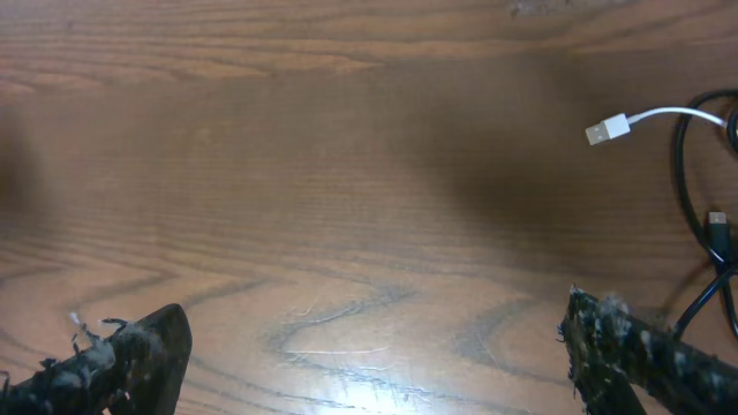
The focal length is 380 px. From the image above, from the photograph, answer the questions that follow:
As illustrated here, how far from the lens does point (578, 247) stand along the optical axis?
24.5 cm

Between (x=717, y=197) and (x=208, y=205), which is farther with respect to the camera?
(x=208, y=205)

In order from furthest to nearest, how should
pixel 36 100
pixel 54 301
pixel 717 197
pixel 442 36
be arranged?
pixel 36 100 > pixel 54 301 > pixel 442 36 > pixel 717 197

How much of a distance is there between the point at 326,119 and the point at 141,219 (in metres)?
0.18

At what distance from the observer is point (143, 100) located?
354mm

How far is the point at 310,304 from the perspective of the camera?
27.5 cm

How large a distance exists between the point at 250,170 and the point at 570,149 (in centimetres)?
24.4

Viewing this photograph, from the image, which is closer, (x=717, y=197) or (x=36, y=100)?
(x=717, y=197)

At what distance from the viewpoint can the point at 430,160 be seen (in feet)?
0.92

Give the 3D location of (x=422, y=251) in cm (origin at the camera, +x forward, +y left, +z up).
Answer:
(26.6, -4.0, -3.3)

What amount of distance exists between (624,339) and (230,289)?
271mm

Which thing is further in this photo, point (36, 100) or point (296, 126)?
point (36, 100)

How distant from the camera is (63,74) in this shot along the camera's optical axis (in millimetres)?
385

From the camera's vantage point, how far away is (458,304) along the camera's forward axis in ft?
0.83

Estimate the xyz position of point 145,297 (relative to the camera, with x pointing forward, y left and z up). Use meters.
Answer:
(0.305, 0.181, -0.076)

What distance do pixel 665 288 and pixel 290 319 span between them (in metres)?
0.25

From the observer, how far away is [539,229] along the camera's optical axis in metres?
0.25

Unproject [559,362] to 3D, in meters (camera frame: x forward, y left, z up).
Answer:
(0.232, -0.121, -0.098)

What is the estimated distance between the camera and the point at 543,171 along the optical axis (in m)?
0.26

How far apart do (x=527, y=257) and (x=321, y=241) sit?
5.77 inches

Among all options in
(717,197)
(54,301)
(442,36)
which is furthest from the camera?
(54,301)

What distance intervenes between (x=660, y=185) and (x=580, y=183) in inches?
1.88

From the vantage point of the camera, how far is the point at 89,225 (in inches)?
13.16
